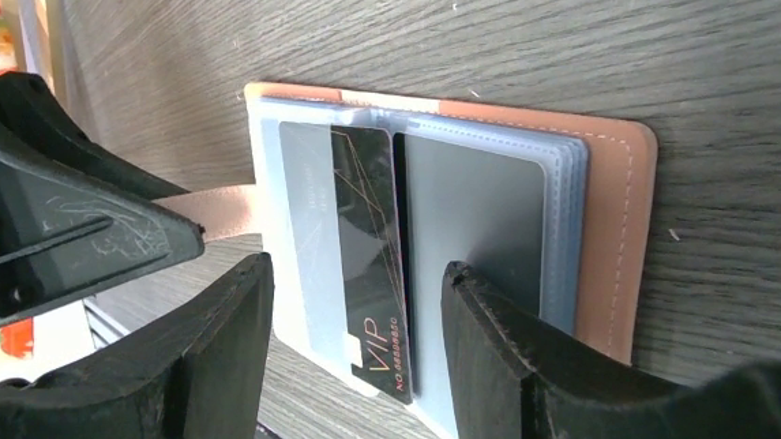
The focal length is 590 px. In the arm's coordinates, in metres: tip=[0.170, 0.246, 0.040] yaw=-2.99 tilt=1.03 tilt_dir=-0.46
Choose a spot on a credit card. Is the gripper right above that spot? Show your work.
Credit card: at (372, 258)
Spot straight below the gripper: (413, 255)
Offset right in the picture ≈ -0.015 m
Offset up in the picture ≈ -0.006 m
Picture right, in the arm's axes = (cos(yaw), sin(yaw)) = (cos(-2.99), sin(-2.99)) = (-0.989, -0.151)
Picture up, in the arm's axes = (-sin(yaw), cos(yaw)) = (0.151, -0.989)
Move = offset right × picture right + offset up × picture up = -0.015 × (-0.989, -0.151) + (-0.006) × (0.151, -0.989) = (0.014, 0.008) m
New position = tip + move = (0.170, 0.246) + (0.014, 0.008) = (0.184, 0.254) m
Distance to move = √(0.014² + 0.008²) = 0.016 m
Lined up (within 0.02 m)? 0.016 < 0.02, so yes
